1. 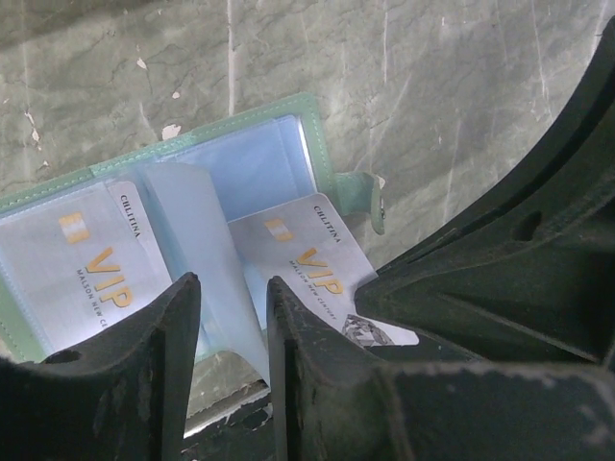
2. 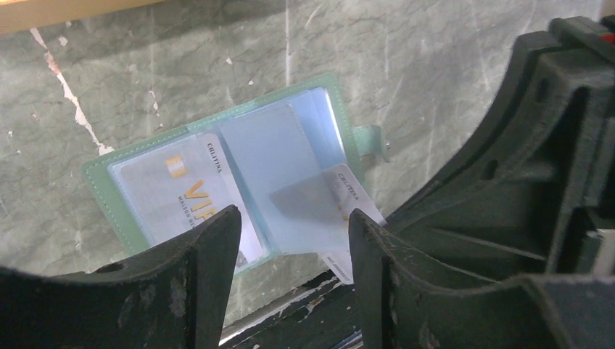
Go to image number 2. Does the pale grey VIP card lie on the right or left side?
left
